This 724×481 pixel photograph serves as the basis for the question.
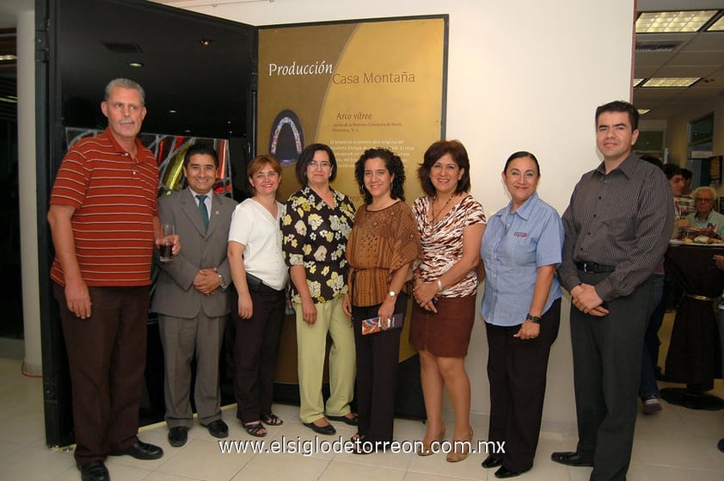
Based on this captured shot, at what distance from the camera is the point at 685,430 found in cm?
332

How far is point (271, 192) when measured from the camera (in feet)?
10.3

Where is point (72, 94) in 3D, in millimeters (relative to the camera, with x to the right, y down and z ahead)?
(-1604, -811, 2828)

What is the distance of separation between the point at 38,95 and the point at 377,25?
2.03 m

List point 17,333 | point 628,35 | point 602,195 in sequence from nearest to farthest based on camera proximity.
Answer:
1. point 602,195
2. point 628,35
3. point 17,333

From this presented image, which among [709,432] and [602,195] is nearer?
[602,195]

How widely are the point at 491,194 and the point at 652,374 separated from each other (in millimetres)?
1742

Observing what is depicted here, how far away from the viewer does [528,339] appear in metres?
2.54

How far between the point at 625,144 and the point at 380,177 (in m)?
1.22

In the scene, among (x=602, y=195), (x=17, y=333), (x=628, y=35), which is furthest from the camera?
(x=17, y=333)

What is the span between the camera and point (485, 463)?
9.08 ft

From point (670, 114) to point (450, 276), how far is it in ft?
37.3

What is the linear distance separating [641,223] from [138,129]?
2557 millimetres

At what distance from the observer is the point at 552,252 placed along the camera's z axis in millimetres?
2438

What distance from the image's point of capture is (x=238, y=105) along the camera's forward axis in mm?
3482

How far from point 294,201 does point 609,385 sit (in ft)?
6.23

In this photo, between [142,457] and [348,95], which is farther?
[348,95]

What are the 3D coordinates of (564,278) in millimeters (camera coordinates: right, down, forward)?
(1020, 191, 2568)

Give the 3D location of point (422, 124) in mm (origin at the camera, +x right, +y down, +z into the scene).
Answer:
(390, -747, 3281)

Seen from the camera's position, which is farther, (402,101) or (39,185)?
(402,101)

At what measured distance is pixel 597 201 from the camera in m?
2.49

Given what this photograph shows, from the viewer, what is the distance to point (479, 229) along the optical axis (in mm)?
2658

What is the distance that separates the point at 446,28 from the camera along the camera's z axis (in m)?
3.22
